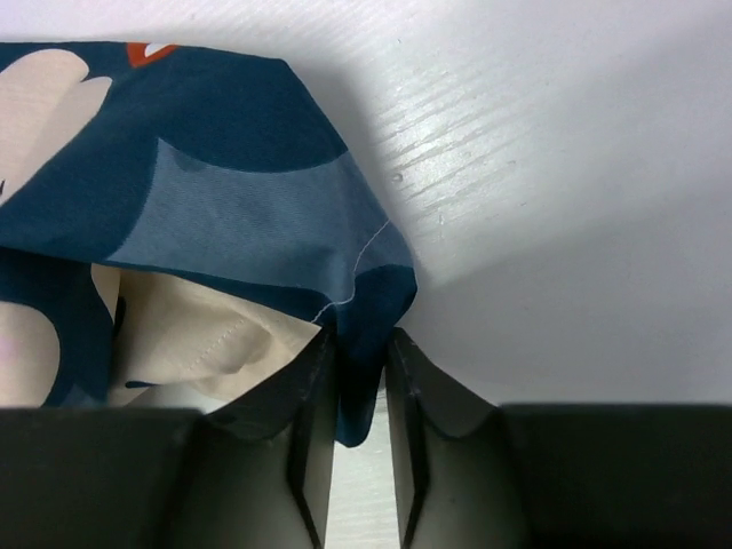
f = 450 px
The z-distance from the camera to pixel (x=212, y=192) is 0.11 metres.
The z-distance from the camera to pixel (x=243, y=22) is 0.14 metres.
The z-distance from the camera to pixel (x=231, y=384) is 0.16 metres.
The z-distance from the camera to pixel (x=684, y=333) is 0.12 metres.
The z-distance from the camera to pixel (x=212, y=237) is 0.11 metres.
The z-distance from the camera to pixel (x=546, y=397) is 0.14 metres.
